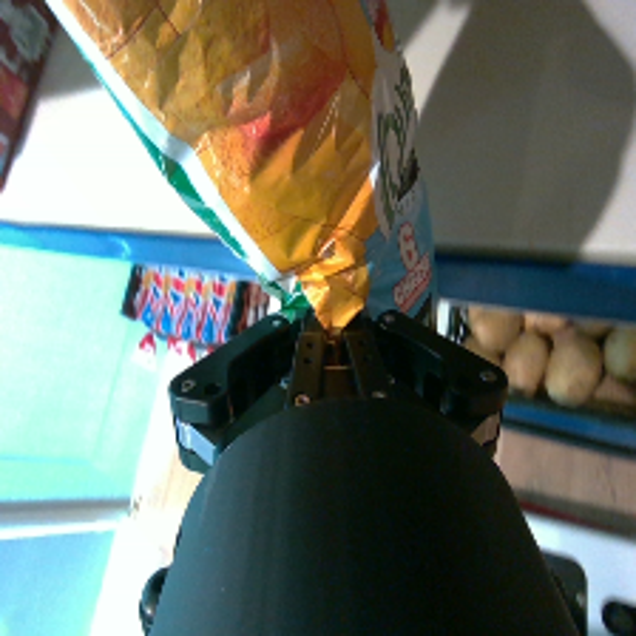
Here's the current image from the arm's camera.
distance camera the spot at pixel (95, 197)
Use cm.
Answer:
Approximately 51 cm.
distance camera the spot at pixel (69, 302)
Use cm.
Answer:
Approximately 132 cm.
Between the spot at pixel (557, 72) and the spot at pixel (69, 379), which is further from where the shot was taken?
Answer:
The spot at pixel (69, 379).
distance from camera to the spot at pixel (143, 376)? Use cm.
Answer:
Approximately 158 cm.
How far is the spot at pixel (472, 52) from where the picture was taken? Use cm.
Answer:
Approximately 31 cm.
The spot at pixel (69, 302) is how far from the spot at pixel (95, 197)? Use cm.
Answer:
Approximately 99 cm.
